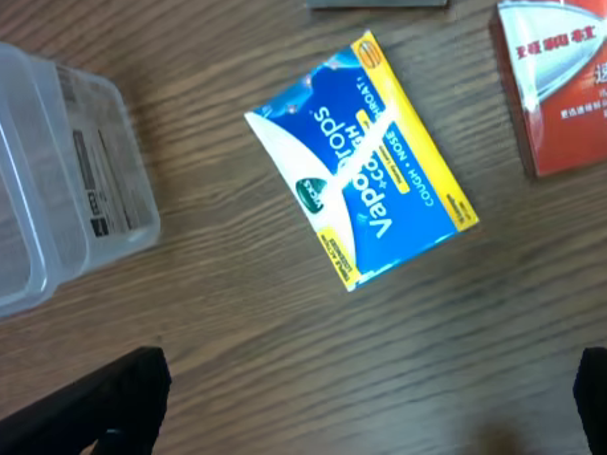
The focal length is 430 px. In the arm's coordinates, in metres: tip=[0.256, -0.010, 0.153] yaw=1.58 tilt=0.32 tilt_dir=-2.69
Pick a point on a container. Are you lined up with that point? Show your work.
Container: pixel (53, 211)
Where the gripper would land: (403, 245)
Error right in the image ~ -0.153 m
Error up in the image ~ 0.022 m
Image right, in the arm's axes = (cos(yaw), sin(yaw)) = (cos(1.58), sin(1.58)) = (-0.009, 1.000)
Image up, in the arm's axes = (-sin(yaw), cos(yaw)) = (-1.000, -0.009)
Move = error right * image right + error up * image up = -0.153 * (-0.009, 1.000) + 0.022 * (-1.000, -0.009) = (-0.021, -0.153) m
Target = tip + move = (0.256, -0.010) + (-0.021, -0.153) = (0.235, -0.163) m
Length of the move = sqrt((-0.021)**2 + (-0.153)**2) = 0.154 m
Lined up (within 0.02 m)? 0.154 >= 0.02, so no
